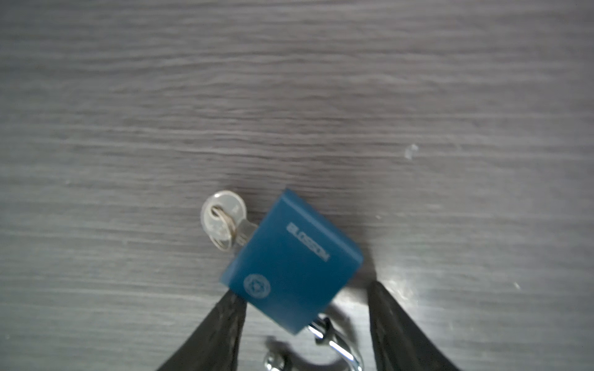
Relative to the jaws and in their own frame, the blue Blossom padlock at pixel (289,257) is 5 millimetres left, 28 millimetres up and 4 millimetres back.
